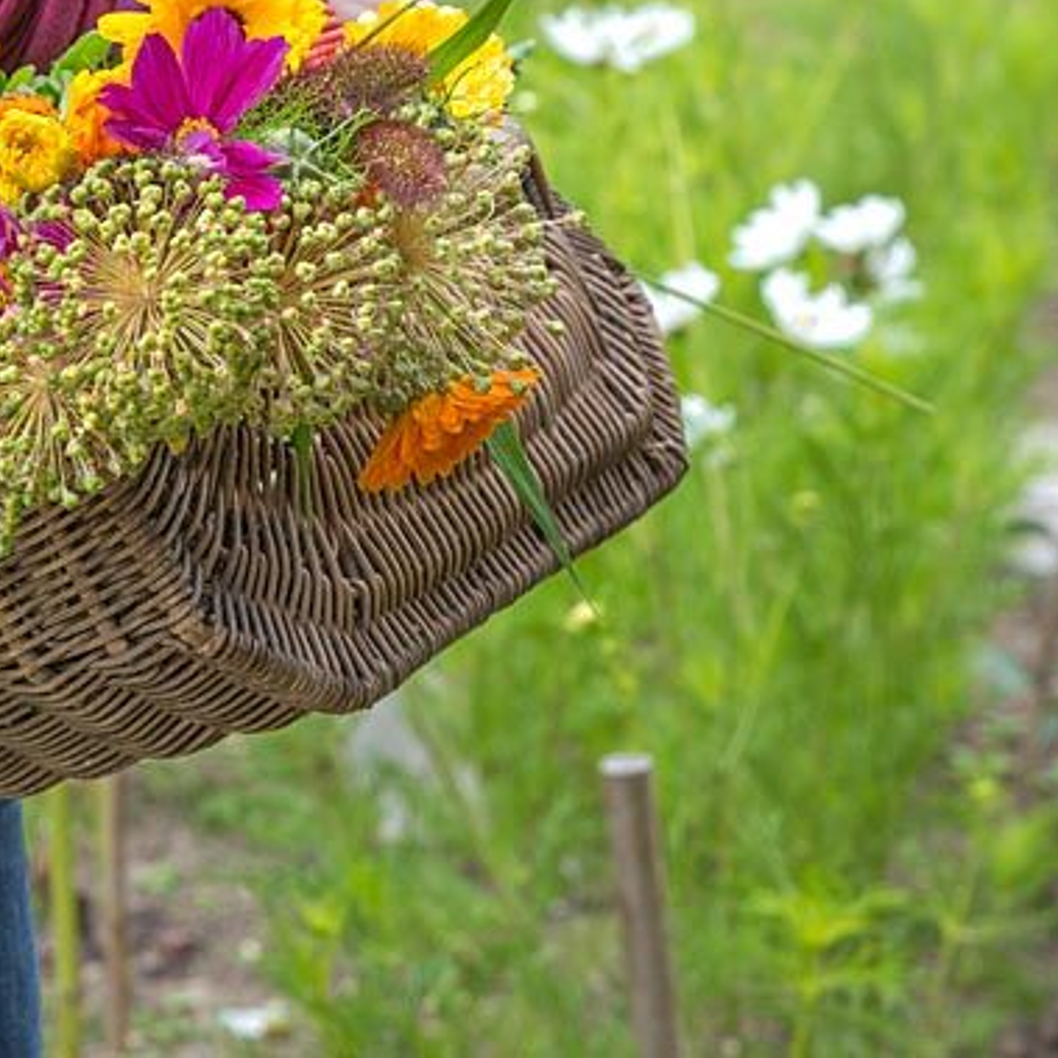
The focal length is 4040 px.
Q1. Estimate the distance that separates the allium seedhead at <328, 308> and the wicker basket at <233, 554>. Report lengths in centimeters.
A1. 10.5 centimeters.

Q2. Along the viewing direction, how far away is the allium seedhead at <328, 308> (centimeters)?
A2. 129.0 centimeters.

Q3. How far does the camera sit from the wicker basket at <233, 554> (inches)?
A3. 53.1 inches.

